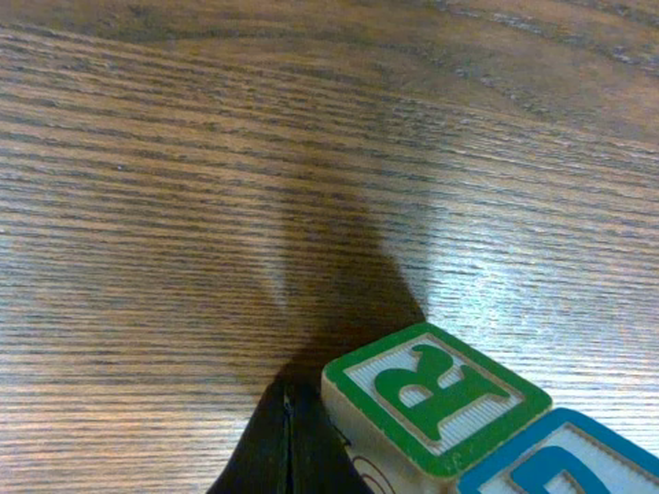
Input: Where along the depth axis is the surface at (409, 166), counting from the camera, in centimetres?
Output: 8.4 cm
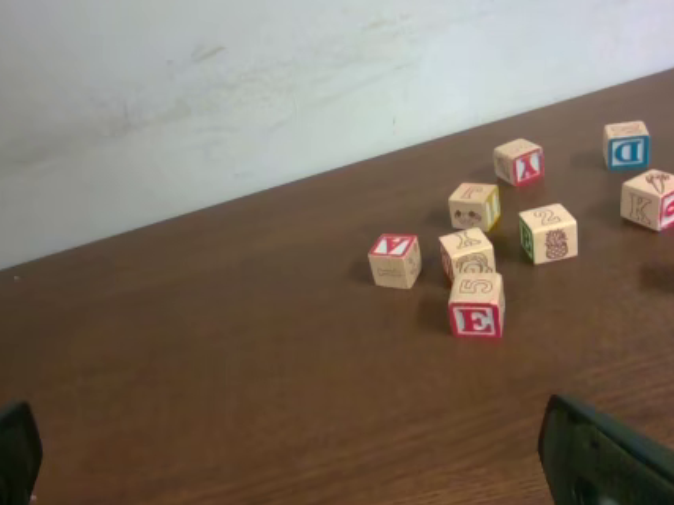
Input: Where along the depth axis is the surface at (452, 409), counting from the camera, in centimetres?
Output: 30.0 cm
